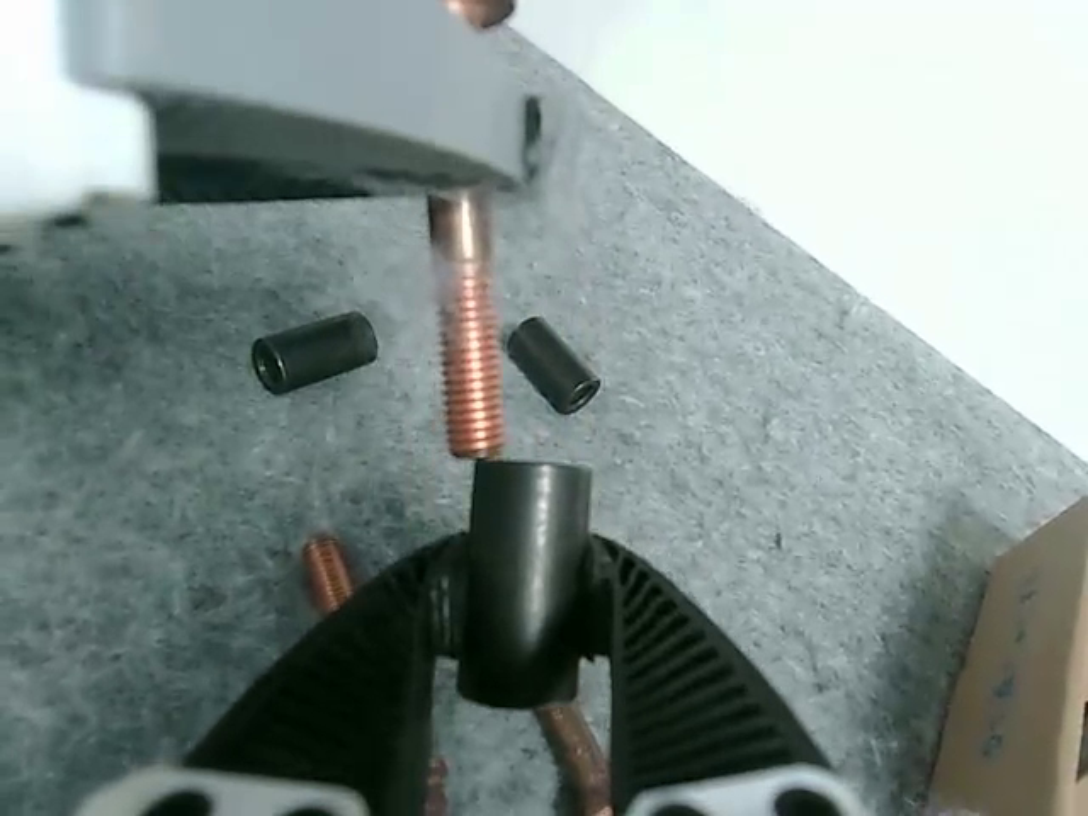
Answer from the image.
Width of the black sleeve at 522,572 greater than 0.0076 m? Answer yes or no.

yes

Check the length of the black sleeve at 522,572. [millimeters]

36 mm

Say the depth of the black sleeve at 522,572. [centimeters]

11.7 cm

